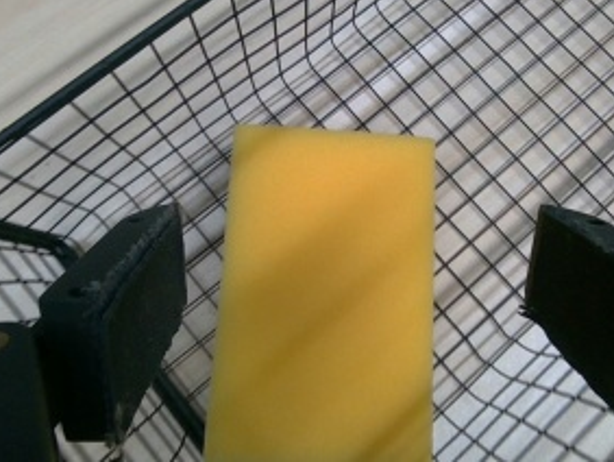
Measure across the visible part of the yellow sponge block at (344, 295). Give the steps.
Physical size: about 6.5 cm
Edge pixels: (222, 293), (431, 298)
Size in pixels = sqrt((431 - 222)^2 + (298 - 293)^2) = 209 px
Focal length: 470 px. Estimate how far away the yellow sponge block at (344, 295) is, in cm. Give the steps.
Depth = focal length * physical size / size in pixels = 470 * 6.5 / 209 = 14.6 cm
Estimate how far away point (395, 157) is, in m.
0.158
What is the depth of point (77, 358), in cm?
6.4
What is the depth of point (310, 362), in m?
0.140
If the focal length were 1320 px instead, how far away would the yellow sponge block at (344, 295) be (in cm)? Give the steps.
Depth = focal length * physical size / size in pixels = 1320 * 6.5 / 209 = 41.1 cm
